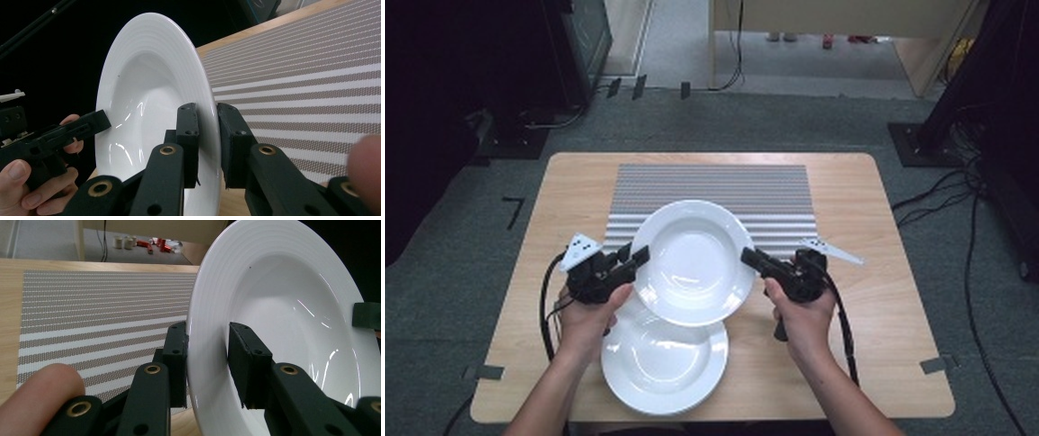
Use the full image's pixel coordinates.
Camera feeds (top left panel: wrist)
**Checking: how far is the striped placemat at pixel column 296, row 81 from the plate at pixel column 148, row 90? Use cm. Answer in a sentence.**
Going straight from the striped placemat at pixel column 296, row 81 to the plate at pixel column 148, row 90 covers 20.1 centimeters.

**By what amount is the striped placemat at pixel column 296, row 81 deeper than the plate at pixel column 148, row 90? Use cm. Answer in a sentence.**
The camera's distance to the striped placemat at pixel column 296, row 81 is greater than its distance to the plate at pixel column 148, row 90 by 6.2 centimeters.

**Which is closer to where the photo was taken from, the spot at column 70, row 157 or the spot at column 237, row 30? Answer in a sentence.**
The nearer to the camera, of the spot at column 70, row 157 and the spot at column 237, row 30, is the spot at column 70, row 157.

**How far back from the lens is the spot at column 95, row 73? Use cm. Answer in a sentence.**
The depth of the spot at column 95, row 73 is 116.9 centimeters.

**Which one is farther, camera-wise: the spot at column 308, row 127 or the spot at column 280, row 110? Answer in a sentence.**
For the spot at column 308, row 127 versus the spot at column 280, row 110, the deeper object is the spot at column 280, row 110.

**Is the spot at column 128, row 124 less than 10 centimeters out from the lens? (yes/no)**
no

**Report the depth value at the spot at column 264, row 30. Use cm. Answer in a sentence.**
From where the picture was taken, the spot at column 264, row 30 is about 41.0 centimeters away.

